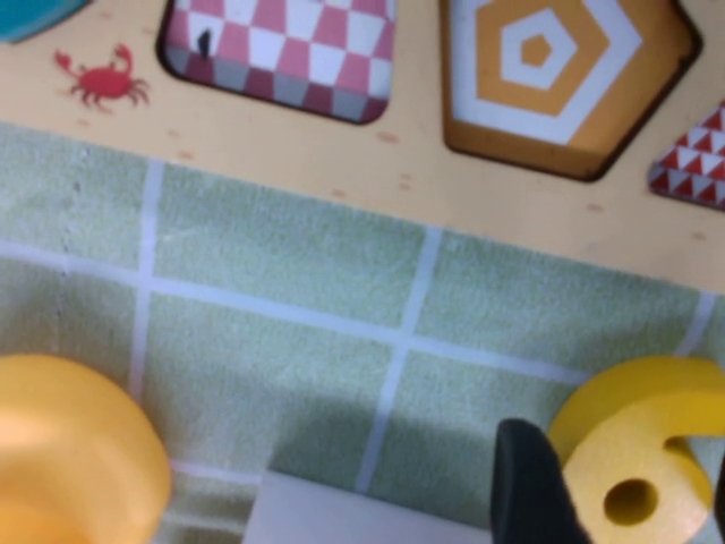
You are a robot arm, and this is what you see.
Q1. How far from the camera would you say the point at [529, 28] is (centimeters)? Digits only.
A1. 9.8

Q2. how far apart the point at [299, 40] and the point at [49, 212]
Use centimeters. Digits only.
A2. 5.2

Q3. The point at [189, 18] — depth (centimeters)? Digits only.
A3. 10.1

